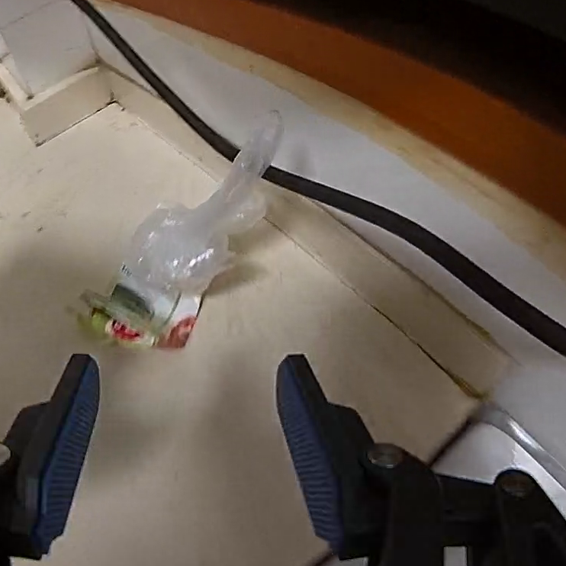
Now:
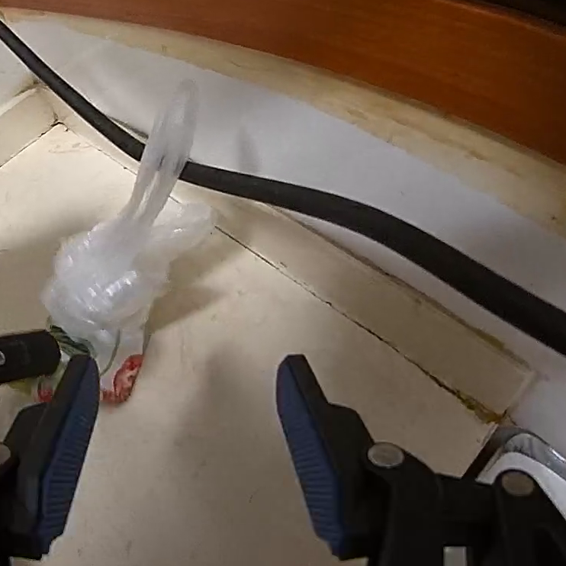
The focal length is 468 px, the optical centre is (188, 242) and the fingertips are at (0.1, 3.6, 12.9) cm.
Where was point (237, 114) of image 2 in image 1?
[300, 128]
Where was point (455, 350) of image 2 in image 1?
[451, 336]
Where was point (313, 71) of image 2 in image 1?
[376, 113]
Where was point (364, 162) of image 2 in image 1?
[401, 183]
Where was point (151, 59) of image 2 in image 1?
[236, 73]
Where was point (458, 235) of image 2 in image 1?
[470, 249]
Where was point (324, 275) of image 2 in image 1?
[349, 263]
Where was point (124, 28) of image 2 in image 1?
[213, 42]
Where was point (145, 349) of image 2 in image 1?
[199, 312]
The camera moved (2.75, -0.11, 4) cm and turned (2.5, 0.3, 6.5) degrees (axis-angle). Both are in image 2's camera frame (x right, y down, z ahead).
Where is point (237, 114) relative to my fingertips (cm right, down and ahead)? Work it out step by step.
In image 1: (300, 128)
Lens distortion: too large to triangulate
Depth ≈ 16.1 cm
Right of the camera ≈ 1.7 cm
Down from the camera ≈ -4.6 cm
Offset = (right, down, depth) − fingertips = (1.7, -4.6, 16.1) − (0.1, 3.6, 12.9) = (1.6, -8.2, 3.2) cm
If I closed now, would that point be between the fingertips? no
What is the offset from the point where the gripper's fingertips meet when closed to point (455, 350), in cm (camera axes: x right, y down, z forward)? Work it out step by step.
In image 1: (451, 336)
Lens distortion: too large to triangulate
Depth ≈ 14.0 cm
Right of the camera ≈ 9.2 cm
Down from the camera ≈ 3.7 cm
Offset = (right, down, depth) − fingertips = (9.2, 3.7, 14.0) − (0.1, 3.6, 12.9) = (9.1, 0.1, 1.1) cm
If I closed now, would that point be between the fingertips? no
